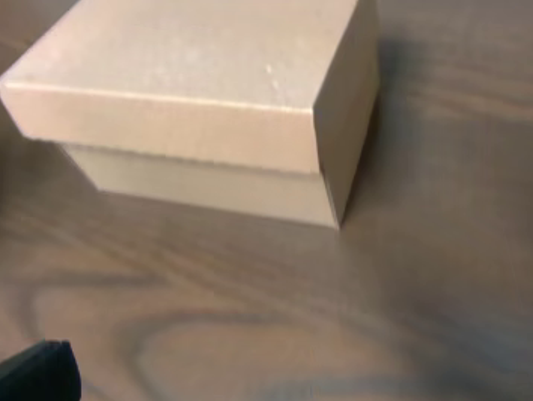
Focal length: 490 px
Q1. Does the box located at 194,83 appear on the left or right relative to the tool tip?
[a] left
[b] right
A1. a

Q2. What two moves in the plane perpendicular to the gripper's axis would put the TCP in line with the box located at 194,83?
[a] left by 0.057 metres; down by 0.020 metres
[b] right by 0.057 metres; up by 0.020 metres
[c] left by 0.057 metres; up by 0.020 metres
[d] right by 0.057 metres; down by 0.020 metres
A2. c

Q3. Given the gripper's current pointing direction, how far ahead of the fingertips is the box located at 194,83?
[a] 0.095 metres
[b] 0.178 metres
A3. b

